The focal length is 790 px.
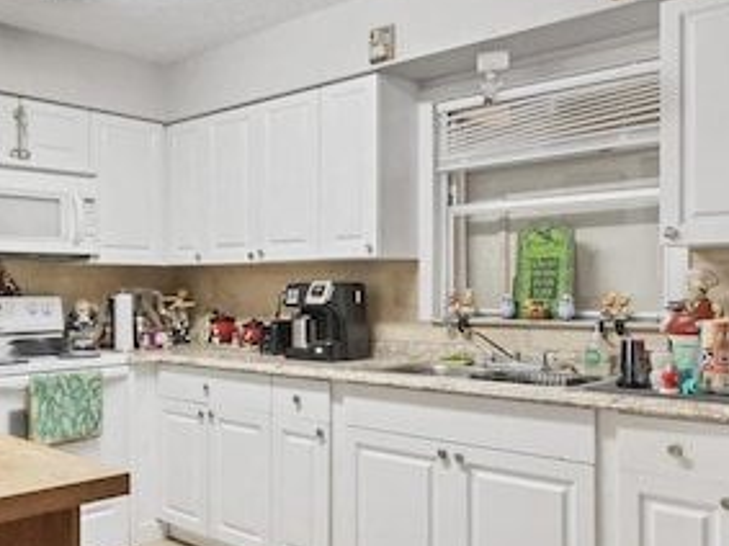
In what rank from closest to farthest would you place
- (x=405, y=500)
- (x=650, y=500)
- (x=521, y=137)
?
(x=650, y=500), (x=405, y=500), (x=521, y=137)

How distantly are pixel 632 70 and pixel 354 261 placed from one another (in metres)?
1.37

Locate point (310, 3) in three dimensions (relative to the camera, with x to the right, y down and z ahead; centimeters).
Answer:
(-25, -117, 342)

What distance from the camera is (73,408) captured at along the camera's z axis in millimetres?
3248

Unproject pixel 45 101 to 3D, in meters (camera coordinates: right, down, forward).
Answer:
(-1.54, -0.83, 3.55)

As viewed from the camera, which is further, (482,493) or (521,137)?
(521,137)

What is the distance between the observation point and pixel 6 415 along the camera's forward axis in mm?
3057

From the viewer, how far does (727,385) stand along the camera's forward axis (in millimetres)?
2564

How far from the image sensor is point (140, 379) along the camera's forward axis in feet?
11.9

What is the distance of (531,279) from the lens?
3.36 meters

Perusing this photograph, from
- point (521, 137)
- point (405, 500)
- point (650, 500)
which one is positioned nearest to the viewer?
point (650, 500)

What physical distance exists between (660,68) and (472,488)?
1467mm

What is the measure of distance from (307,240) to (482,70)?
3.39 ft

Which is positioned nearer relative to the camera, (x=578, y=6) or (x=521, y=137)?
(x=578, y=6)

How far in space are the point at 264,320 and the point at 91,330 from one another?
881 mm

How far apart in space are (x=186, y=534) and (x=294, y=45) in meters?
2.33

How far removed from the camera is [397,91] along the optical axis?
348 centimetres

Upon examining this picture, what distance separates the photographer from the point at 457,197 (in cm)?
359

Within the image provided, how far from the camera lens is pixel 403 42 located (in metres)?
3.26

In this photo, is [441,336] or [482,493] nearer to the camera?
[482,493]

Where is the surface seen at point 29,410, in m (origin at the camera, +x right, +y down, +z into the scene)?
(-1.40, 0.58, 3.10)

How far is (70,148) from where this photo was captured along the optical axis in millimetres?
3659

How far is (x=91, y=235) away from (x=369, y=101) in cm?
150
